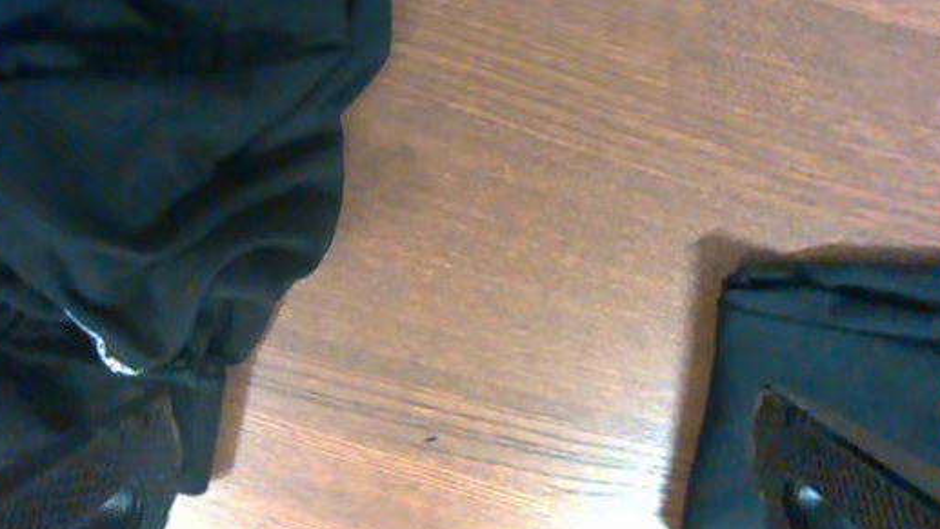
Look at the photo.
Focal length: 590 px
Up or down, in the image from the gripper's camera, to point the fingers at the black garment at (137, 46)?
Nudge it up.
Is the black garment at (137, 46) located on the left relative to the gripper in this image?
Yes
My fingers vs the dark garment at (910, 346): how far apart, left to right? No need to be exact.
From here, 220 millimeters to the right.
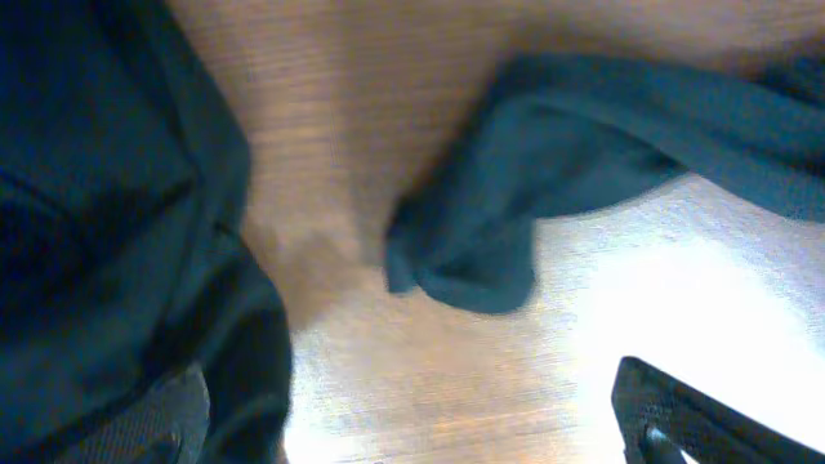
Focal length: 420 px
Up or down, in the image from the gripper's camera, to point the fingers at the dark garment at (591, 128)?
Nudge it up.
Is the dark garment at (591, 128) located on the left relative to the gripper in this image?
No
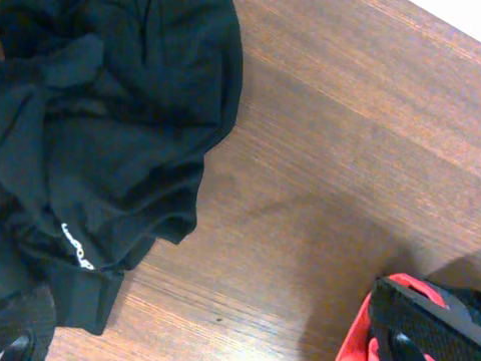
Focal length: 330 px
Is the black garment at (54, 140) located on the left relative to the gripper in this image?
Yes
